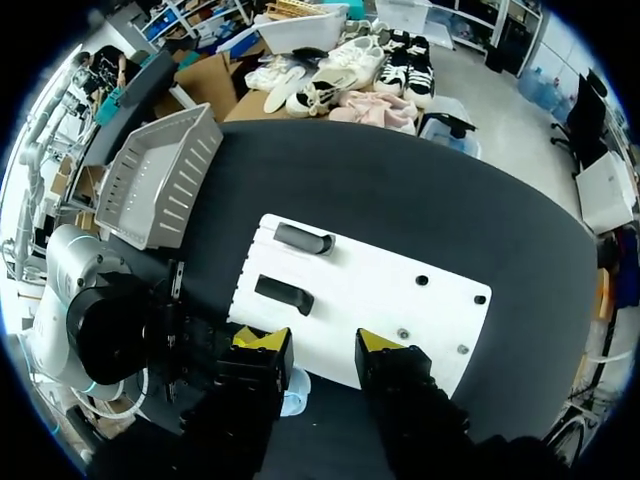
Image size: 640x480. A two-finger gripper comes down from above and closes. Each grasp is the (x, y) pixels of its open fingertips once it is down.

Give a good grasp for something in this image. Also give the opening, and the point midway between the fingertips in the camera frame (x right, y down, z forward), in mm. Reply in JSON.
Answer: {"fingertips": [[301, 260], [313, 224]], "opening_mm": 42, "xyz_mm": [-19, -10, 231]}

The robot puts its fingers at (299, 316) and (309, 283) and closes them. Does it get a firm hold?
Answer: Yes

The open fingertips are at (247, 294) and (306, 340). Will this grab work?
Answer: No

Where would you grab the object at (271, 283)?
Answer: [[282, 311], [296, 275]]

